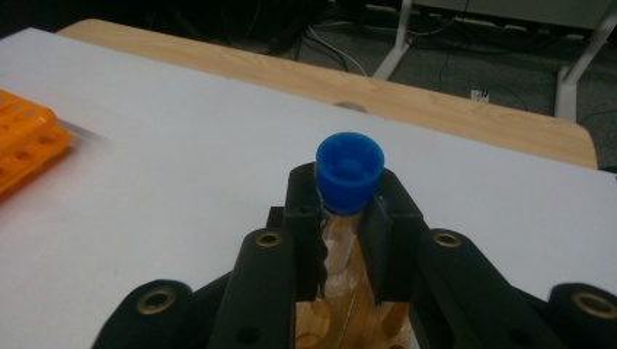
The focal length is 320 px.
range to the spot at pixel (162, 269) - 0.227 m
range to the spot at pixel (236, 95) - 0.365 m
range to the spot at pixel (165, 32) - 1.436 m
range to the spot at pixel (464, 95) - 1.355 m
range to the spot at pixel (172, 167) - 0.293 m
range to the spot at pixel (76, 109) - 0.360 m
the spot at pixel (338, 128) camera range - 0.318 m
